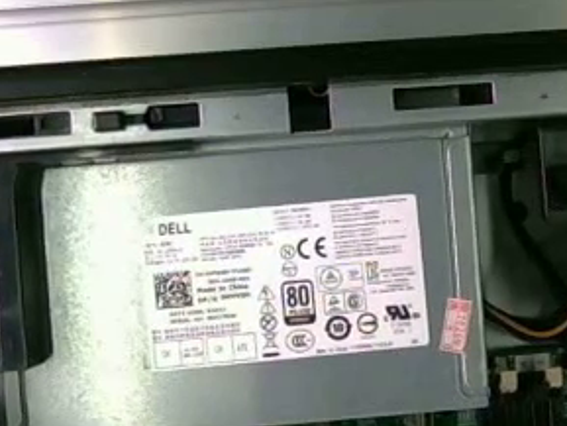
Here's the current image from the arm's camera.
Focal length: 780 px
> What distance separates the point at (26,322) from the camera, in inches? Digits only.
8.2
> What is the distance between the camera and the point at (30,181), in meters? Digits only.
0.215
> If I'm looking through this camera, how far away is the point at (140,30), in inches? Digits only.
14.9
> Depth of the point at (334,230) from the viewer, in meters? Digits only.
0.216
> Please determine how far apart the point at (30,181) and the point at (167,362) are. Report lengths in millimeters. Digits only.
61
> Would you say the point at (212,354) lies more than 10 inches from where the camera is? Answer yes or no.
No
